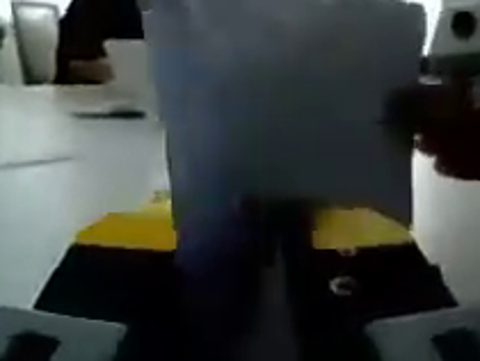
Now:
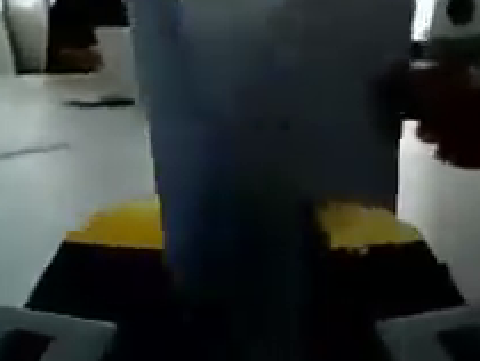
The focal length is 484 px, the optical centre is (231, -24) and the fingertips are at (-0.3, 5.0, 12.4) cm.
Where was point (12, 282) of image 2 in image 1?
[19, 284]
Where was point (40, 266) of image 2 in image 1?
[48, 268]
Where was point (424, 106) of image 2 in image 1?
[432, 122]
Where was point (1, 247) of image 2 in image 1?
[7, 254]
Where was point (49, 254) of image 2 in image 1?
[57, 257]
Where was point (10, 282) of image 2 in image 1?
[17, 284]
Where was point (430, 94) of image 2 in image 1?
[443, 114]
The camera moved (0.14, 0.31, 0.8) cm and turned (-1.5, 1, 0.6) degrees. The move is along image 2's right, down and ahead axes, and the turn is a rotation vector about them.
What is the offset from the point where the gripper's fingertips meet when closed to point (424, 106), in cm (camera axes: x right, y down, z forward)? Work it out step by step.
In image 1: (432, 122)
Lens distortion: too large to triangulate
Estimated depth ≈ 33.3 cm
Right of the camera ≈ 14.5 cm
Down from the camera ≈ 9.7 cm
Offset = (right, down, depth) − fingertips = (14.5, 9.7, 33.3) − (-0.3, 5.0, 12.4) = (14.8, 4.7, 20.9) cm
If I closed now, would that point be between the fingertips? no
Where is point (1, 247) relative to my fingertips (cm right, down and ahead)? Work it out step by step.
In image 1: (7, 254)
Lens distortion: too large to triangulate
Estimated depth ≈ 27.9 cm
Right of the camera ≈ -16.6 cm
Down from the camera ≈ 19.6 cm
Offset = (right, down, depth) − fingertips = (-16.6, 19.6, 27.9) − (-0.3, 5.0, 12.4) = (-16.3, 14.6, 15.5) cm
If I closed now, would that point be between the fingertips? no
